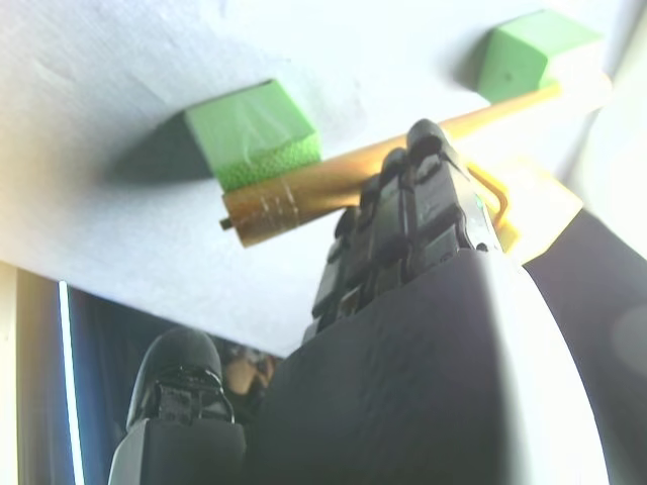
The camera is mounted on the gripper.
- Guess how far the spot at column 197, row 176 is from the lens.
- 230 mm.
- Out of the spot at column 10, row 119 and the spot at column 124, row 211, which is closer in?
- The nearer one is the spot at column 10, row 119.
- Would you say the spot at column 237, row 279 lies more than 600 mm from where the camera is?
- no
- What's the z-distance of the spot at column 345, row 73 from the camera?
- Approximately 235 mm.
- Tell me which of the spot at column 47, row 238 and the spot at column 511, row 41 is more distant from the lens.
- The spot at column 511, row 41 is deeper.
